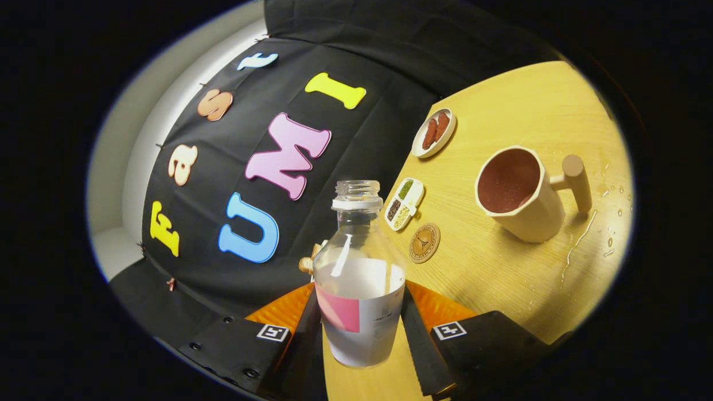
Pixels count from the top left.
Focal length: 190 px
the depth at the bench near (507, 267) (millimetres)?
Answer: 171 mm.
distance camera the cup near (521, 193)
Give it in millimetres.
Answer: I'd estimate 169 mm.
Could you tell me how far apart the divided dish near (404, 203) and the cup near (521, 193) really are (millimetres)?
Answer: Straight line: 339 mm.
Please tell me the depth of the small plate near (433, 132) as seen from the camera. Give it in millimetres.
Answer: Around 582 mm.
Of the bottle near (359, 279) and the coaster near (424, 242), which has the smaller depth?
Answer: Going with the bottle.
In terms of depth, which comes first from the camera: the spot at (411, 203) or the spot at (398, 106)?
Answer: The spot at (411, 203) sits closer.
